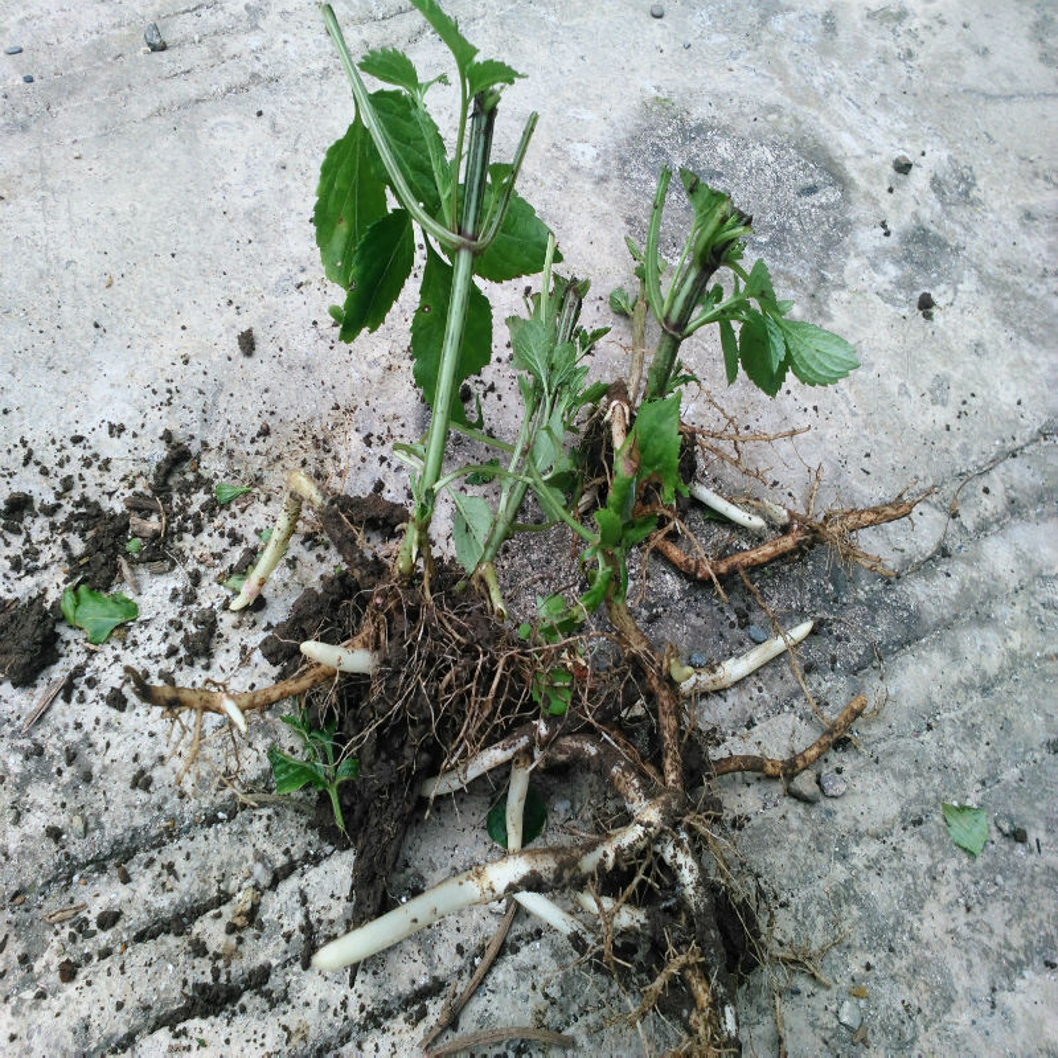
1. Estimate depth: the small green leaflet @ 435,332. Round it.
It's roughly 18 inches from the lens.
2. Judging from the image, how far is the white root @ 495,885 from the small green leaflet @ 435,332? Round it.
7 inches
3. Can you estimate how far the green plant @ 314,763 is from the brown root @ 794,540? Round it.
Roughly 8 inches.
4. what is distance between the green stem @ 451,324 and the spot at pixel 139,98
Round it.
About 11 inches, straight-line.
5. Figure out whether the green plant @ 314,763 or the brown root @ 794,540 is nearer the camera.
The green plant is nearer.
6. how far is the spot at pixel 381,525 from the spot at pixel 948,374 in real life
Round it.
Around 11 inches.
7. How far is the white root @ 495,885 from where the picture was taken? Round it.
It's about 17 inches away.
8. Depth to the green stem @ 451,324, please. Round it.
I'd say 17 inches.
